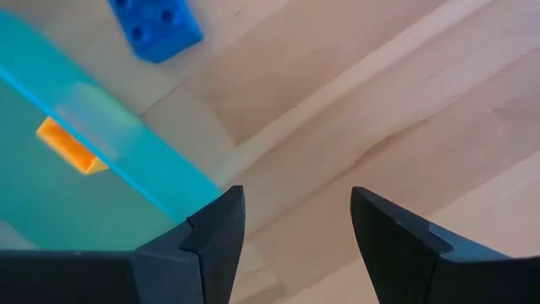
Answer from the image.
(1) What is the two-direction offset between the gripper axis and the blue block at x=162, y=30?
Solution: Left by 6.3 cm and up by 6.7 cm
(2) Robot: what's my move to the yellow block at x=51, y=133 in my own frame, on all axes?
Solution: Left by 13.1 cm, up by 1.6 cm and forward by 4.6 cm
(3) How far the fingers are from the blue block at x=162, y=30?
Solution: ~10.3 cm
